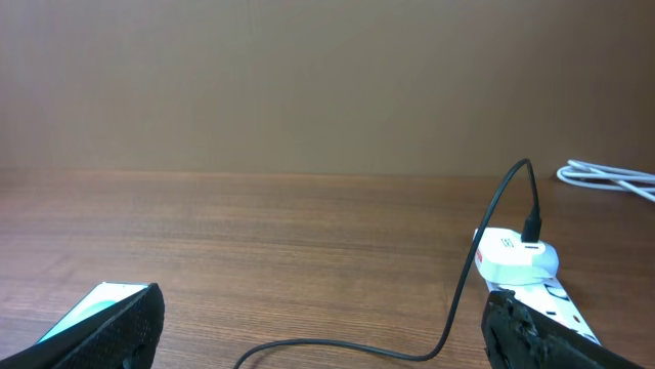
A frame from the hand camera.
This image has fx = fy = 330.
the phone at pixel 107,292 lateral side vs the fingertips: left
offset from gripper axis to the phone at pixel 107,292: left: 240 mm / down: 189 mm
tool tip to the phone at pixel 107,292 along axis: 206 mm
